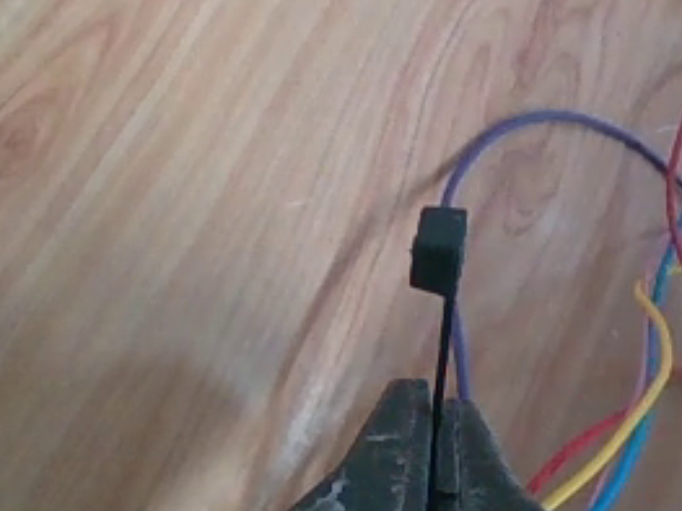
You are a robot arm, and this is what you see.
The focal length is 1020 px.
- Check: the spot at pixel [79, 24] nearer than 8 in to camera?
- Yes.
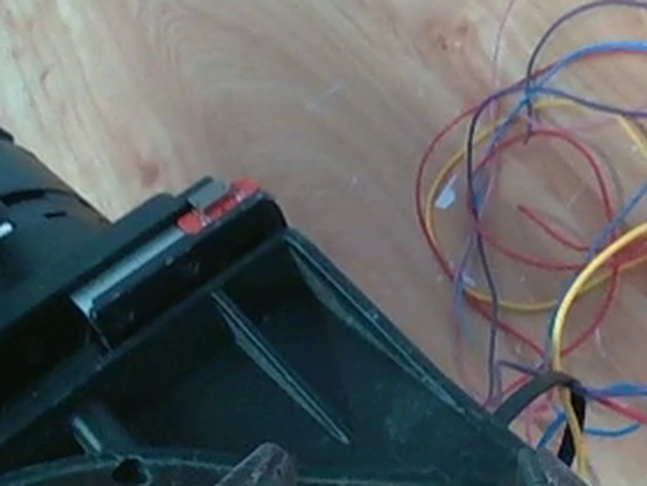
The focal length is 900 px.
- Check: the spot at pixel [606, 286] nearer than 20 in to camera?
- Yes.
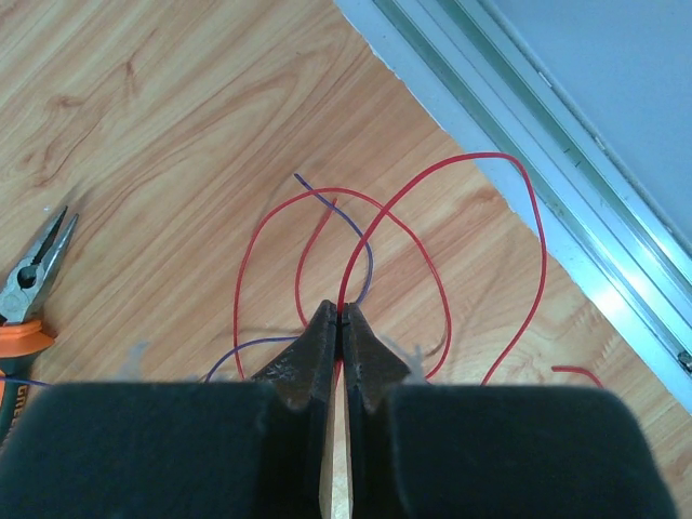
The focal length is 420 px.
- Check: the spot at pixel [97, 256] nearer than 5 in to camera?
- No.
